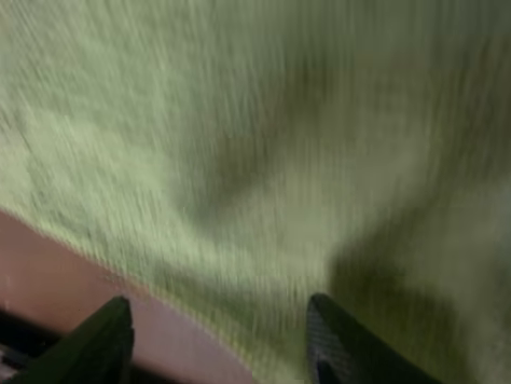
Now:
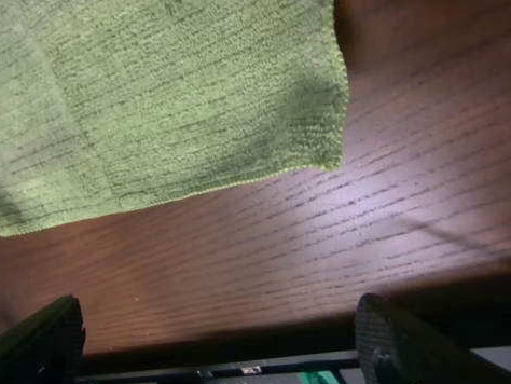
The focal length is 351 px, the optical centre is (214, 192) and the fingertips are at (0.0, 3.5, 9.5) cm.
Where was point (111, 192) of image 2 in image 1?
[29, 196]
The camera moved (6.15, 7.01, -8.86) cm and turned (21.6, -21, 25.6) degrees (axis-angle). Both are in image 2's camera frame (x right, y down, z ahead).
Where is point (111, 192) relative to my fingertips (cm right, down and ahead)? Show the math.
Match in image 1: (29, 196)
Lens distortion: small
With the camera's turn undone = (29, 196) rotated by (-21.6, 21, -25.6) degrees = (207, 379)
Shift in y = 379 - 192 = 187 px
Pixels from centre = 379 - 192 = 187 px
Depth = (focal length * move down - pixels from centre * move ahead) / shift = (351 * 7.01 - 187 * (-8.86)) / 187 = (2460.51 - (-1656.82)) / 187 = 4117.33 / 187 = 22.0 cm
Right of the camera = (x - centre x) * depth / focal length = (111 - 214) * 22.0 / 351 = -6.5 cm
Down from the camera = (y - centre y) * depth / focal length = (192 - 192) * 22.0 / 351 = 0.0 cm
From the fingertips = (right, down, depth) - fingertips = (-6.5, 0.0, 22.0) - (0.0, 3.5, 9.5) = (-6.5, -3.5, 12.5) cm
Would the fingertips close on that exact spot? no
